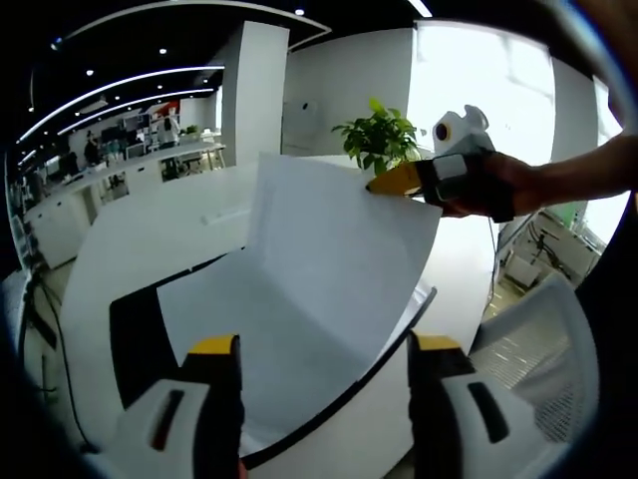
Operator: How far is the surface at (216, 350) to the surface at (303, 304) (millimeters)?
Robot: Roughly 195 millimeters in a straight line.
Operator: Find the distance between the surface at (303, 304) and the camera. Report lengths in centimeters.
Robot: It's 27.0 centimeters away.
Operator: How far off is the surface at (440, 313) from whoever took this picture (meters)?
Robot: I'd estimate 0.277 meters.
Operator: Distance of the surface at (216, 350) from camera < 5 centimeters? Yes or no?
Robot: no
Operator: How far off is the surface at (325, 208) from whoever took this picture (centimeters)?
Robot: Somewhere near 22.7 centimeters.
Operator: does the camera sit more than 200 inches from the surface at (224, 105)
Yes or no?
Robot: no
